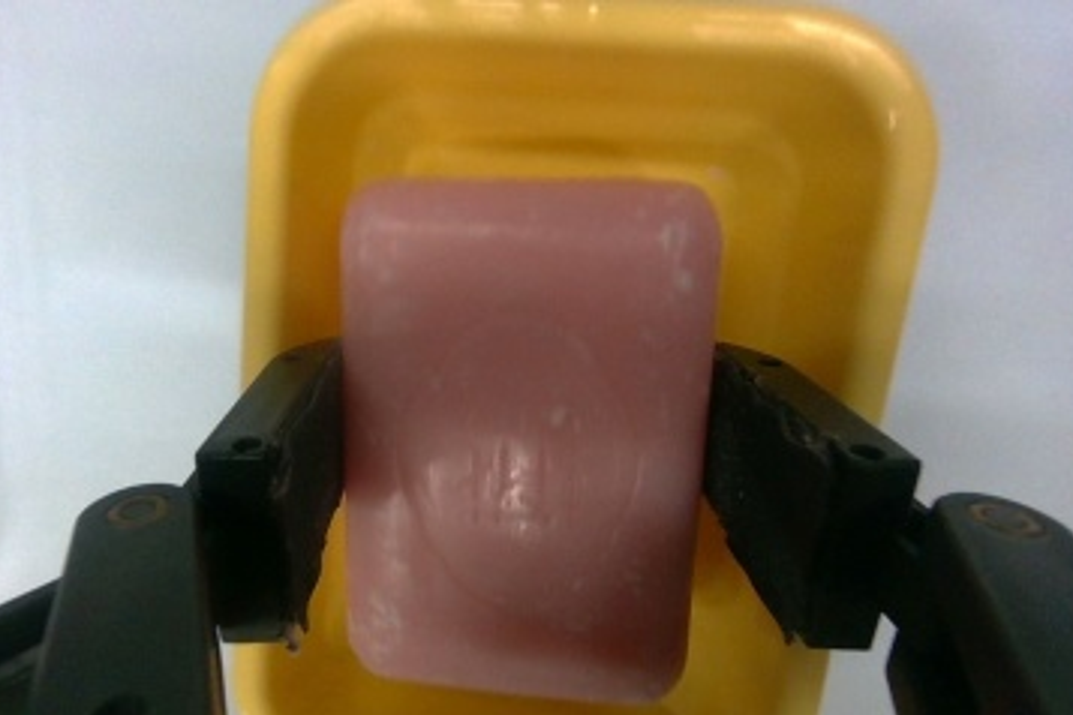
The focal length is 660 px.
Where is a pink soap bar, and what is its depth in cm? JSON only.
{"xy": [530, 289], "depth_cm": 7.3}
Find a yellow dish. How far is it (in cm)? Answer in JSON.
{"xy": [758, 103], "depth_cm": 9.4}
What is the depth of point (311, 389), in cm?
7.8
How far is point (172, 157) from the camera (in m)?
0.13
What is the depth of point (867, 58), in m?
0.08
